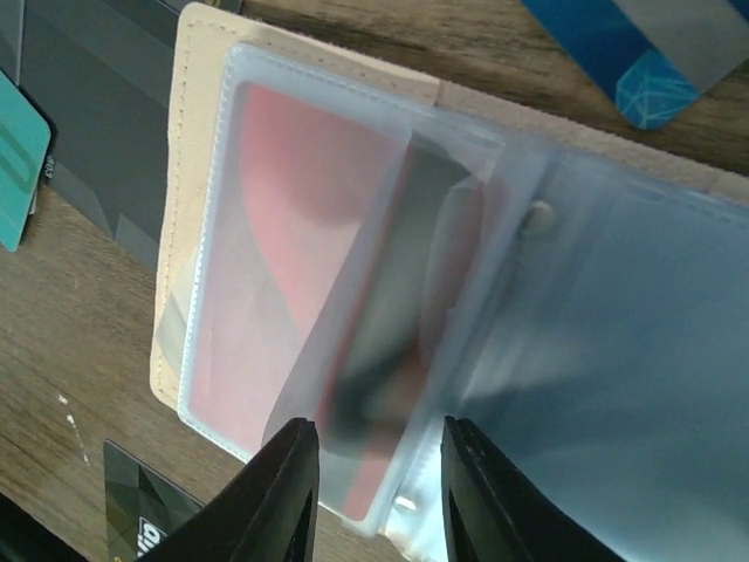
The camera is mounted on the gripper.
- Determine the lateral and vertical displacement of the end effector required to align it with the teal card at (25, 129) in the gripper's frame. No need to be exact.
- Slide 102 millimetres left and 56 millimetres up.
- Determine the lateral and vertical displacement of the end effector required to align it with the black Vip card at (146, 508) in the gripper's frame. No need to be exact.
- Slide 86 millimetres left and 77 millimetres down.
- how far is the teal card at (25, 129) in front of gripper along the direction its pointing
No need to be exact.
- 62 millimetres along the approach axis.
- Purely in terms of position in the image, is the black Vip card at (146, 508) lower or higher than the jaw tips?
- The black Vip card at (146, 508) is lower in the image.
